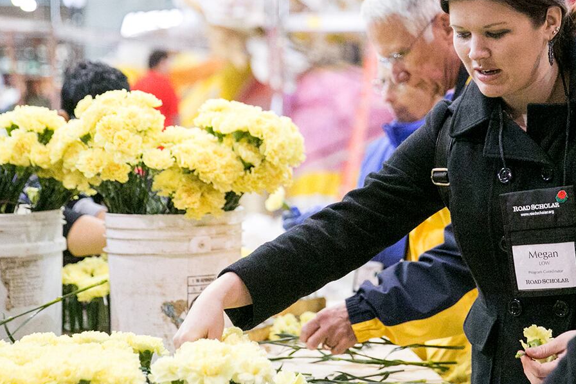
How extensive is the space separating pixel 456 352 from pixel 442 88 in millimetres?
722

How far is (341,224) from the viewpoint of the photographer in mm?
2089

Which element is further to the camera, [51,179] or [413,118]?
[413,118]

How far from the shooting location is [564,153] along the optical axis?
6.00 ft

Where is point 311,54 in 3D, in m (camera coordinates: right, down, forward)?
(0.15, -0.89, 6.44)

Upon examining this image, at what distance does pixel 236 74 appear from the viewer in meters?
6.74

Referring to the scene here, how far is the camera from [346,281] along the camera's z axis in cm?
366

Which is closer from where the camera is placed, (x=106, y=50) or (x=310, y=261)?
(x=310, y=261)

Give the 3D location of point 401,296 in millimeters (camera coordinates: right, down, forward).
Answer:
(264, 243, 2338)

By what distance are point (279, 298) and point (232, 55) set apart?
4.76m

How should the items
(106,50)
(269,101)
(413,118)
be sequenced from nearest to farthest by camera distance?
(413,118)
(269,101)
(106,50)

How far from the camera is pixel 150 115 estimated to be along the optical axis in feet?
7.27

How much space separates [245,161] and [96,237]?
772mm

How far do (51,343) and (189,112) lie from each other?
17.2 feet

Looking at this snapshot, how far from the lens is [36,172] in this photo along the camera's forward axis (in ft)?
7.76

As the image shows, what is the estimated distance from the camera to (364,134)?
19.9ft

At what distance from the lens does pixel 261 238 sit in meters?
3.58

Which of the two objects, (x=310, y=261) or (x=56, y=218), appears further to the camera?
(x=56, y=218)

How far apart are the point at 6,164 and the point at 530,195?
1.23 m

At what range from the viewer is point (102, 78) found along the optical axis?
335cm

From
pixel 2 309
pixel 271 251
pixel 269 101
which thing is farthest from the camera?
pixel 269 101

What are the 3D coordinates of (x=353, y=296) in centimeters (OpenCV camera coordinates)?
(15, 24, 236)

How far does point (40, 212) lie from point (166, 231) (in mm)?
347
